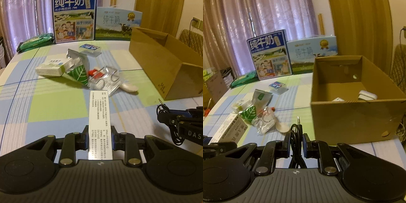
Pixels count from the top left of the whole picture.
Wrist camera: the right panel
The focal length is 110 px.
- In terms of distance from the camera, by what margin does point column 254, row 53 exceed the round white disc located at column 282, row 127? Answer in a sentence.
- Point column 254, row 53 is farther by 258 mm.
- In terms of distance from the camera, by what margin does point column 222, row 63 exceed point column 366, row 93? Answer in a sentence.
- Point column 222, row 63 is farther by 1197 mm.
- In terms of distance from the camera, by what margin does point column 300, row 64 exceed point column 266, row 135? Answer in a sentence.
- Point column 300, row 64 is farther by 318 mm.
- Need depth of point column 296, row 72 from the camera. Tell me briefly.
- About 681 mm.
